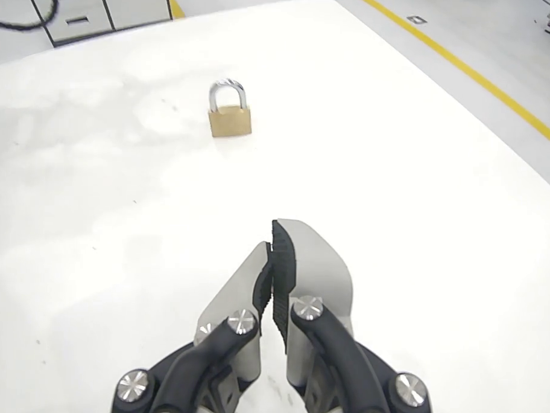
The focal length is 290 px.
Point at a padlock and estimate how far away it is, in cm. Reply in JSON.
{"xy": [228, 119], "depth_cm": 30.9}
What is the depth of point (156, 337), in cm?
21.2
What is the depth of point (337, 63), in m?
0.405
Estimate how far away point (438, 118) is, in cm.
34.4
